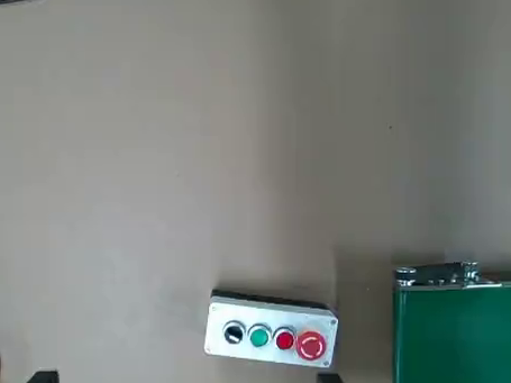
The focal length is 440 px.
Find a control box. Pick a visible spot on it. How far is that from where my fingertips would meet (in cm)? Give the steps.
Where the fingertips would meet: at (191, 380), depth ≈ 15.6 cm
Control box: at (263, 328), depth ≈ 56.8 cm
Forward = object depth − fingertip depth = 56.8 − 15.6 = 41.2 cm
Right of the fingertips ≈ 7.2 cm
Down from the fingertips ≈ 6.6 cm
Distance = √(forward² + right² + down²) = √(41.2² + 7.2² + 6.6²) = 42.3 cm
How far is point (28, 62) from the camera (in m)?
0.596
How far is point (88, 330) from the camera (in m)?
0.647
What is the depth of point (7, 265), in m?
0.635
